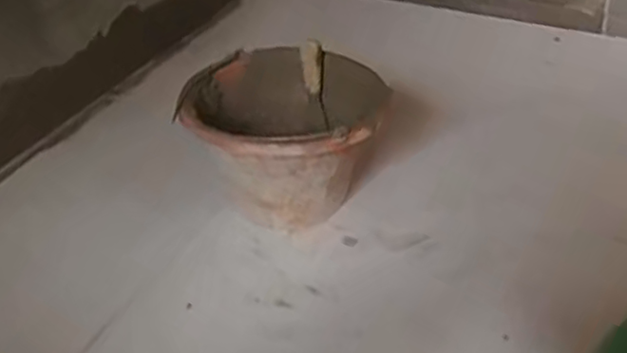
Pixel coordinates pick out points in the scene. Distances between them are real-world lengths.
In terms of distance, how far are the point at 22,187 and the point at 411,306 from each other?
0.536 metres

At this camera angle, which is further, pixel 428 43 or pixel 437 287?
pixel 428 43

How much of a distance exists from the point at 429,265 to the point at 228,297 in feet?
0.797

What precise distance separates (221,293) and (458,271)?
10.91 inches

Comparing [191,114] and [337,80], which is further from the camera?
[337,80]

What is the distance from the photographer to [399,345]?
69.0 cm

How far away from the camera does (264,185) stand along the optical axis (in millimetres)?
776

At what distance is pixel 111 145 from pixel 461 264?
53.2 centimetres

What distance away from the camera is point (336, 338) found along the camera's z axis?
27.44 inches

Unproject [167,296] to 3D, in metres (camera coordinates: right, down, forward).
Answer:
(-0.166, 0.137, 0.739)

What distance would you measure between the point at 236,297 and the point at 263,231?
0.107m

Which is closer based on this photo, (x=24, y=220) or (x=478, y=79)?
(x=24, y=220)

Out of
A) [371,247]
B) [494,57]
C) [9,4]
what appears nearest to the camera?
[371,247]

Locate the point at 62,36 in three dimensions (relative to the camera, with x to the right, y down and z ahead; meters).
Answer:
(-0.380, -0.212, 0.981)

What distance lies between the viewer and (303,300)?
0.736 m

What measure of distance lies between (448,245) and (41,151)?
0.590m

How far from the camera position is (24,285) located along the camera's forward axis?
0.771 metres

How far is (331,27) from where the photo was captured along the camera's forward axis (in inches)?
53.32

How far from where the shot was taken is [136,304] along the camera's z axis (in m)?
0.736

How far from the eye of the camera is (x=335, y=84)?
0.857 meters

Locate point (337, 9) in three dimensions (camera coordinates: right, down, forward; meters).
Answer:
(0.052, -0.359, 1.397)

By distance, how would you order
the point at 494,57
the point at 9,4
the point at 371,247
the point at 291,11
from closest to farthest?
the point at 371,247 < the point at 9,4 < the point at 494,57 < the point at 291,11

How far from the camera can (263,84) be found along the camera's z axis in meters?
0.890
